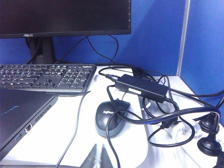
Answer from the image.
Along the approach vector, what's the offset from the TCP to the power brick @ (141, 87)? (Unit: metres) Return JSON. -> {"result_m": 0.279}
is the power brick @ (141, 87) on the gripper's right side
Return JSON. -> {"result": true}
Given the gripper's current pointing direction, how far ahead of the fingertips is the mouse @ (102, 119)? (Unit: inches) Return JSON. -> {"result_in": 5.4}
